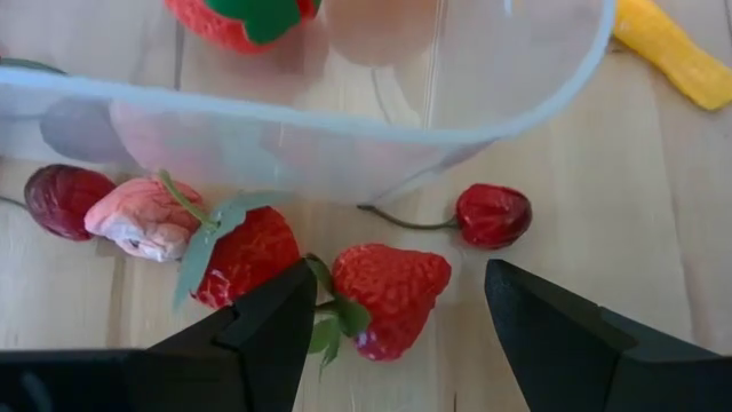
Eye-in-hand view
the spot at (172, 195) depth (from camera): 10.7 centimetres
the red strawberry located at (389, 291) distance from lens: 9.9 centimetres
camera depth of the spot at (558, 192): 13.0 centimetres
far object the spot at (695, 108) vs the spot at (480, 244): The spot at (695, 108)
the spot at (713, 111) rearward offset from the spot at (165, 211): 3.3 centimetres
the spot at (238, 284) observed depth: 9.5 centimetres
